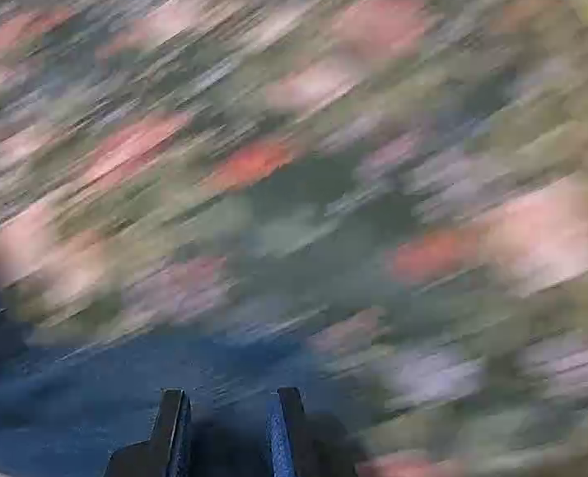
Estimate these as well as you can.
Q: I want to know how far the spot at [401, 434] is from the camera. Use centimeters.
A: ~15.6 cm
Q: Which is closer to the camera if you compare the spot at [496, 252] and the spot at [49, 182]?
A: the spot at [496, 252]
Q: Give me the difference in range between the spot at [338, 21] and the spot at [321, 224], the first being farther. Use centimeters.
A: ~8.5 cm
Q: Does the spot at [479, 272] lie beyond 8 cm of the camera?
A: yes
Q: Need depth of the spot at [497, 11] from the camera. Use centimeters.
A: ~27.7 cm
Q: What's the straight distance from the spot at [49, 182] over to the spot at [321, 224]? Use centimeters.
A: ~16.4 cm
